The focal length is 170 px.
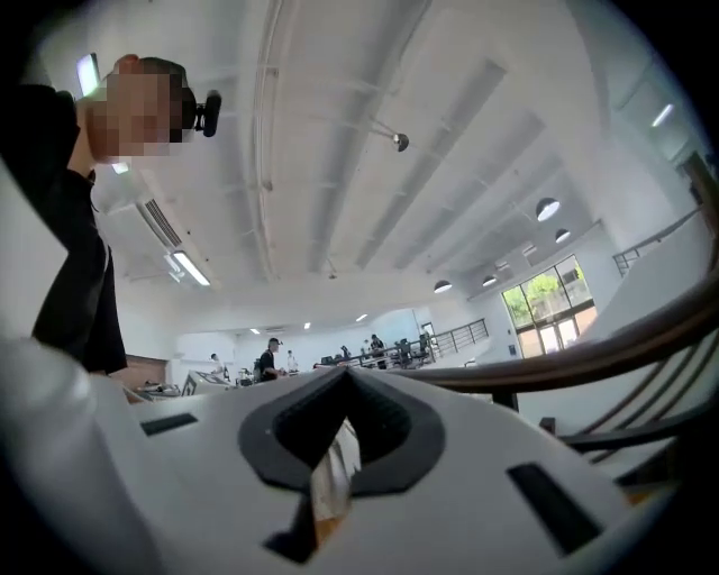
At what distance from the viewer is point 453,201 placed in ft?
11.137

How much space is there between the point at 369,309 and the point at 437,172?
3682mm

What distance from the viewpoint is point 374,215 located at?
3.514m

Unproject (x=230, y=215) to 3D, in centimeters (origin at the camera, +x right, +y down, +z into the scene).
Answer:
(-204.1, -121.5, 237.3)

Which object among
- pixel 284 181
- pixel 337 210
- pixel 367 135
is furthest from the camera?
pixel 337 210

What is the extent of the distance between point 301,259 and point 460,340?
221.11 inches

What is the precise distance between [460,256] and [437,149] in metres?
3.964

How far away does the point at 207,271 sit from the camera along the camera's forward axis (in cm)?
308.8

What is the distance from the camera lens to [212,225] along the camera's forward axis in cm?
238.2

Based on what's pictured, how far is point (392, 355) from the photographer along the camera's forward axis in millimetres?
4946

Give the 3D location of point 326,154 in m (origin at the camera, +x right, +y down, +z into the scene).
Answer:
(-0.375, -1.924, 2.075)

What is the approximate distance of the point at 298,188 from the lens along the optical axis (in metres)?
2.447

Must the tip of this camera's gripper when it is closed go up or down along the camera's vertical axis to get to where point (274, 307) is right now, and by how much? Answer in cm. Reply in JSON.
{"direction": "down", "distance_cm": 46.1}

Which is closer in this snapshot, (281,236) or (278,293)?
(281,236)

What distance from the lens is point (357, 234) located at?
3.929 metres

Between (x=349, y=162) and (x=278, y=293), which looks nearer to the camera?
(x=349, y=162)

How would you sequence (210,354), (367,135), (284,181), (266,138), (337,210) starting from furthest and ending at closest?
(210,354), (337,210), (284,181), (367,135), (266,138)

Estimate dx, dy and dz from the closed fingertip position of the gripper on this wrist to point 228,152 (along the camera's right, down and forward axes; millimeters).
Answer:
(-1556, -1763, 1406)

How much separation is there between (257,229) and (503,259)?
287.95 inches

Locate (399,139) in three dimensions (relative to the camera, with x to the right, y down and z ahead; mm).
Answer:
(494, -1550, 1418)

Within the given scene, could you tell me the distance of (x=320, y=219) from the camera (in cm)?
323.1

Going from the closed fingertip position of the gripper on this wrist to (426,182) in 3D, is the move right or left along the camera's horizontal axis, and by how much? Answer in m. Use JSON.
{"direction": "right", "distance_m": 1.390}

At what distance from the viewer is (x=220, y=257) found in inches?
122.55

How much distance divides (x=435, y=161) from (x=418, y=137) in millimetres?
552

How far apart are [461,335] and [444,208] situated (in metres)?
4.160

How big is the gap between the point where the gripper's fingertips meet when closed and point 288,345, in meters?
4.957

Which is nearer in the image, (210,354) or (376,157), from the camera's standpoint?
(376,157)
